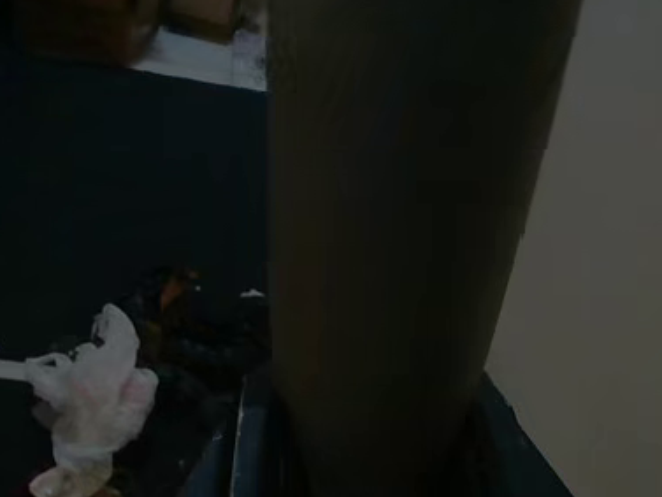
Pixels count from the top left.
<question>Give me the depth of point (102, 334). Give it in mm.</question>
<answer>around 826 millimeters</answer>
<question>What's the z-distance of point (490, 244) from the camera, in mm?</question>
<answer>around 64 millimeters</answer>
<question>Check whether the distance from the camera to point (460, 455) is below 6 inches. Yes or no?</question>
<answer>yes</answer>
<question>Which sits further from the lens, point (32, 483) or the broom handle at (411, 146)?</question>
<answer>point (32, 483)</answer>
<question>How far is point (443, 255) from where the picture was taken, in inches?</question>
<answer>around 2.4 inches</answer>
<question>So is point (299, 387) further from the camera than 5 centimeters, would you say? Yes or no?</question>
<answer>yes</answer>
